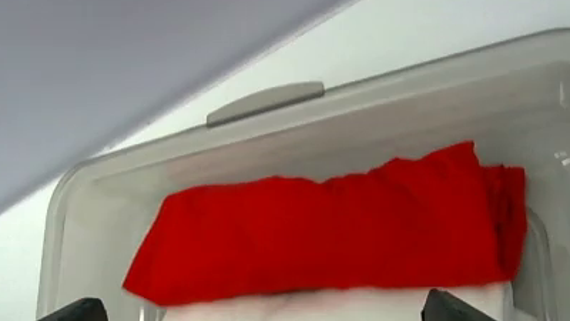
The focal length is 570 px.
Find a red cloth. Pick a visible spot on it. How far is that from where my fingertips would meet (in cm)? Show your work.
Where the fingertips would meet: at (263, 306), depth ≈ 14.9 cm
Red cloth: at (433, 221), depth ≈ 31.1 cm
Ahead = object depth - fingertip depth = 31.1 - 14.9 = 16.2 cm
Right of the fingertips ≈ 8.8 cm
Down from the fingertips ≈ -2.6 cm
Straight-line distance = √(ahead² + right² + down²) = √(16.2² + 8.8² + (-2.6)²) = 18.6 cm
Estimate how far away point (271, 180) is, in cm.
38.2
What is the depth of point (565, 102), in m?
0.298
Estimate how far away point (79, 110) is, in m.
0.532
